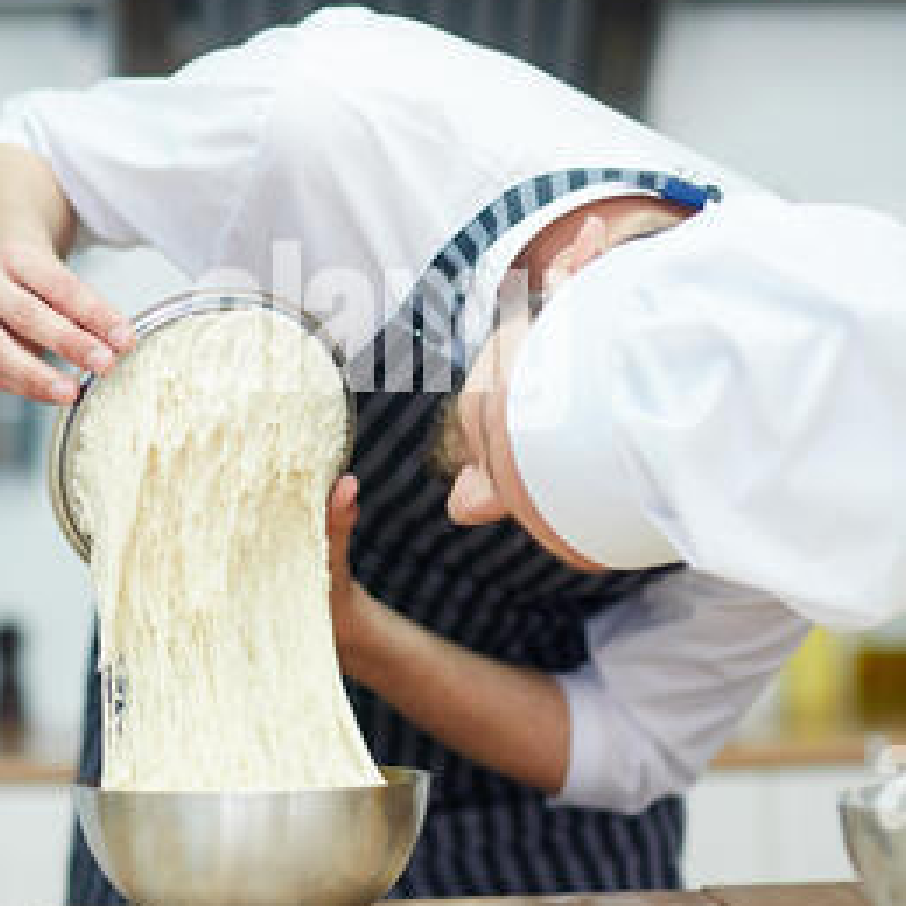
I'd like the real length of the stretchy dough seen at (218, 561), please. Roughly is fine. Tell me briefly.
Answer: Roughly 0.3 m.
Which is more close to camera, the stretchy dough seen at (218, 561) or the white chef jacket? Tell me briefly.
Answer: That would be the stretchy dough.
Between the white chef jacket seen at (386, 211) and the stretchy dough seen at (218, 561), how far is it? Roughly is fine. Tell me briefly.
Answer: Close to 0.4 m.
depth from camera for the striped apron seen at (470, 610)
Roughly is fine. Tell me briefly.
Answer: Its depth is about 2.5 m.
